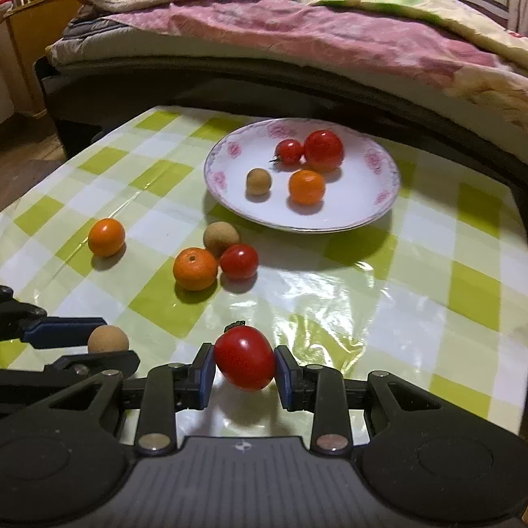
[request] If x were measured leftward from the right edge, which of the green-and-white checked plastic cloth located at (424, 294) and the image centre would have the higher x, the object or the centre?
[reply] The centre.
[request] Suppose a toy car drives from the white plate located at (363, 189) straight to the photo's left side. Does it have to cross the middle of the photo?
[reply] Yes.
